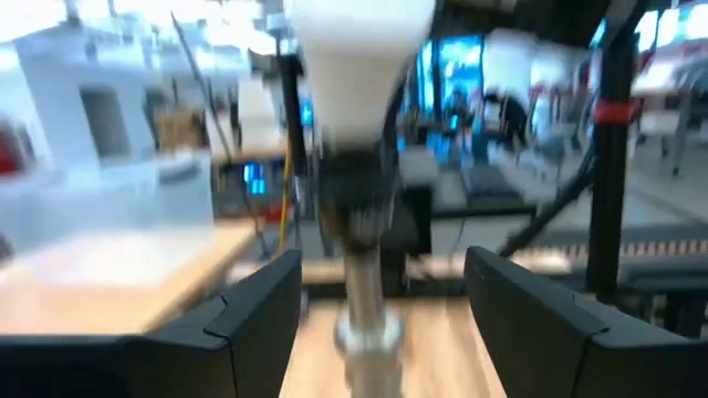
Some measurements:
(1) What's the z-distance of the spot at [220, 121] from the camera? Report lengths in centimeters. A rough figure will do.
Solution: 235 cm
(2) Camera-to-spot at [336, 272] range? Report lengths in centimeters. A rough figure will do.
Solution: 83 cm
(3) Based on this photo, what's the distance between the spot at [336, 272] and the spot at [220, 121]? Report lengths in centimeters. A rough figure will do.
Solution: 187 cm
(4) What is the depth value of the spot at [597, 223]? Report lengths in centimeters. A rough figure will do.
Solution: 61 cm
